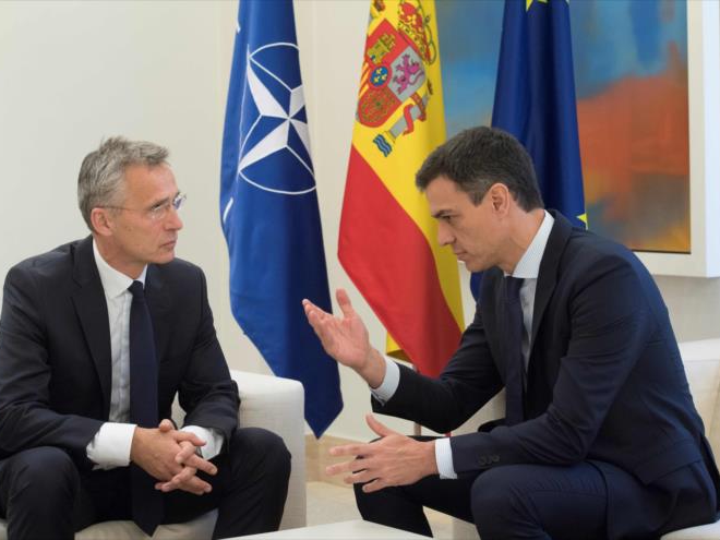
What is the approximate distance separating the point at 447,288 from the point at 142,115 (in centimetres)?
190

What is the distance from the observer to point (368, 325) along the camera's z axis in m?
5.07

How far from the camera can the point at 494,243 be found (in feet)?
8.96

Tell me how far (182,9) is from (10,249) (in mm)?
1297

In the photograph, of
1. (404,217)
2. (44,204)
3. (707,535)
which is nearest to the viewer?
(707,535)

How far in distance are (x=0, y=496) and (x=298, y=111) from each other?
1633mm

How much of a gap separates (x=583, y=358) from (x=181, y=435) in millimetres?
925

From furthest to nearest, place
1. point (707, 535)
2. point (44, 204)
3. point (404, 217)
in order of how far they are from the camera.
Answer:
point (44, 204) > point (404, 217) > point (707, 535)

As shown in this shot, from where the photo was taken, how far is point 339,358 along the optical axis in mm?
2871

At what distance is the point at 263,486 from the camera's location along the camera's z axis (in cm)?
290

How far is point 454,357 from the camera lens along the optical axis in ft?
10.1

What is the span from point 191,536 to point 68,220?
7.27 feet

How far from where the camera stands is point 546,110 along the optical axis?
354 centimetres

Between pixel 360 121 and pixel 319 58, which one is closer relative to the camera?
pixel 360 121

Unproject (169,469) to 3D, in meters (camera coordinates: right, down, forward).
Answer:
(-0.44, 0.46, 2.76)

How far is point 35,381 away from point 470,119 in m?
2.36

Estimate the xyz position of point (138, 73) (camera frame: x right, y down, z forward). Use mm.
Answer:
(-924, -817, 5019)

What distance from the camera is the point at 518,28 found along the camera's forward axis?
3530 mm

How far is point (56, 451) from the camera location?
2.70 meters

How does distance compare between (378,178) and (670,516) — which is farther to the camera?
(378,178)

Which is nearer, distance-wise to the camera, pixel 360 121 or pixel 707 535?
pixel 707 535

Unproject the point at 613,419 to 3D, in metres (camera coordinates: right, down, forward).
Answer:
(0.55, 0.32, 2.65)

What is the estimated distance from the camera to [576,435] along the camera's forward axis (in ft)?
8.42
